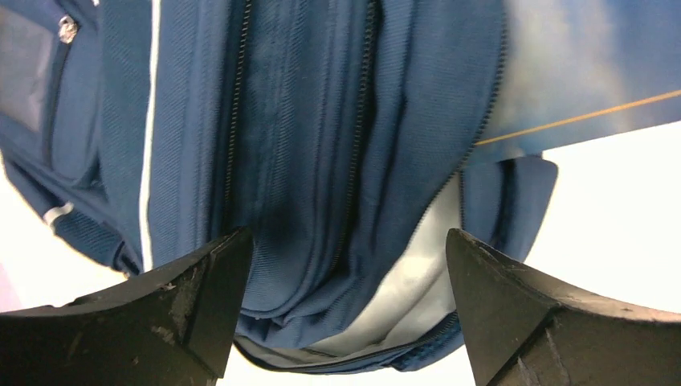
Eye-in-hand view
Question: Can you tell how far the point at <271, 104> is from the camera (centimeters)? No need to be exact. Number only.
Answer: 12

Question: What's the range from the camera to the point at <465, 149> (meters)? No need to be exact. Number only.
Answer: 0.11

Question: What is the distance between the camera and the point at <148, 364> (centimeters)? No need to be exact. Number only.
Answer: 7

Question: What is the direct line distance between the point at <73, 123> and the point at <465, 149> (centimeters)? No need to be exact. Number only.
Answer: 26

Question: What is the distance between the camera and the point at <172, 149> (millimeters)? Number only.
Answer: 132

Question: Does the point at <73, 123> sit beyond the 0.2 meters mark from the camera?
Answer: yes

